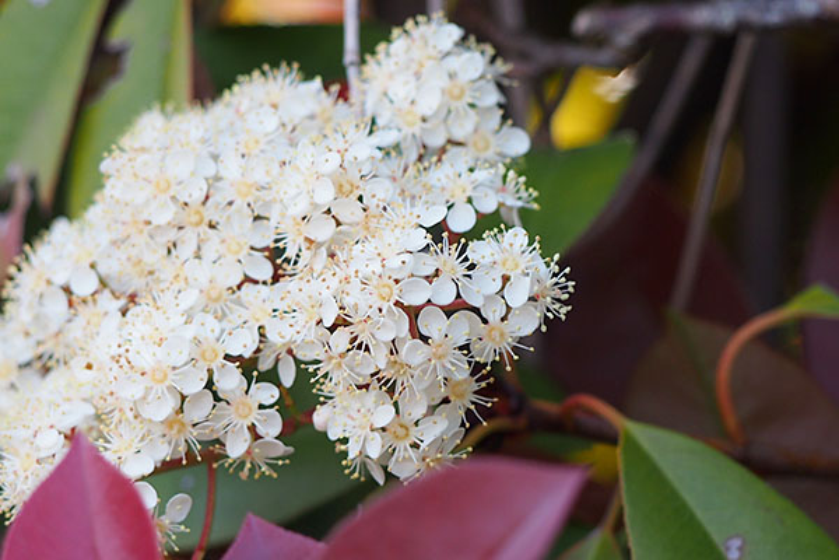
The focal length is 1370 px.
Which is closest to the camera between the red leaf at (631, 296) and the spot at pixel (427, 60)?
the spot at pixel (427, 60)
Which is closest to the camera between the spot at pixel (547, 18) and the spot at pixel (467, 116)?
the spot at pixel (467, 116)
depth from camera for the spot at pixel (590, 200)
about 237 mm
